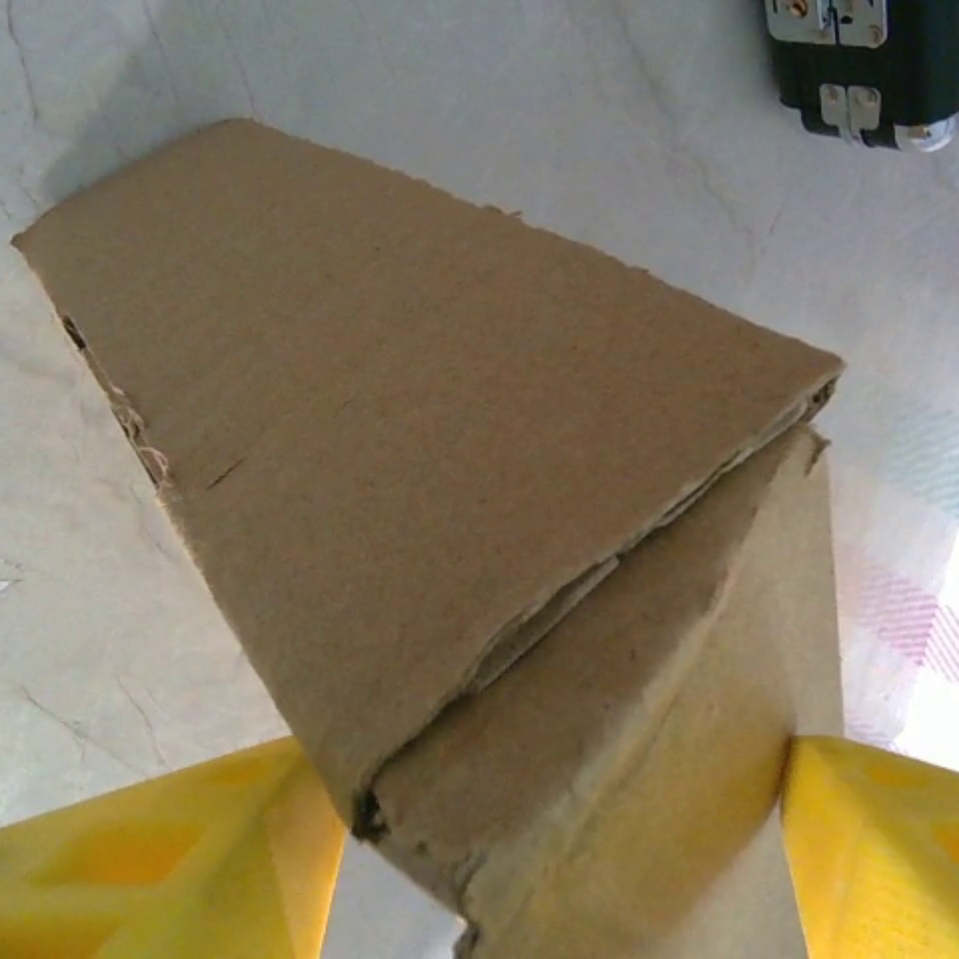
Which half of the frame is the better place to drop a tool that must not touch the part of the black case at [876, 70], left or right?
left
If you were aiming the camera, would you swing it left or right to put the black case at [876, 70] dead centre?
right
